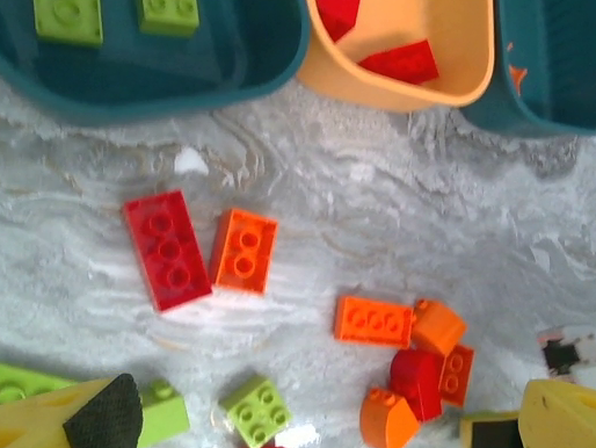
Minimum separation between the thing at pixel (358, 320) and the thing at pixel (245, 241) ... 6.3 cm
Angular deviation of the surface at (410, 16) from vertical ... 87 degrees
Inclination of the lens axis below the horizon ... 62 degrees
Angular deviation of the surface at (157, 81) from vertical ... 89 degrees
